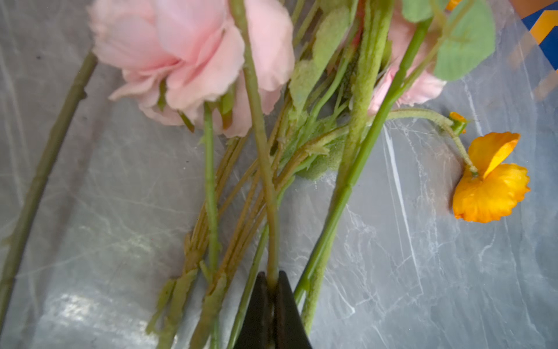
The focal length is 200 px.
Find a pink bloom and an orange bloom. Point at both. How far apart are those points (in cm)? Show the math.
Pink bloom: at (187, 51), depth ≈ 6.1 cm
Orange bloom: at (492, 187), depth ≈ 15.6 cm
Gap in the image plane ≈ 20.9 cm
Depth gap = 15.6 - 6.1 = 9.5 cm
Straight-line distance = √(gap in the image plane² + depth gap²) = √(20.9² + 9.5²) = 23.0 cm
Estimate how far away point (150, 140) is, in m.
0.100
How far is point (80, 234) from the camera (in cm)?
8.9
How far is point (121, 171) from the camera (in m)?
0.096
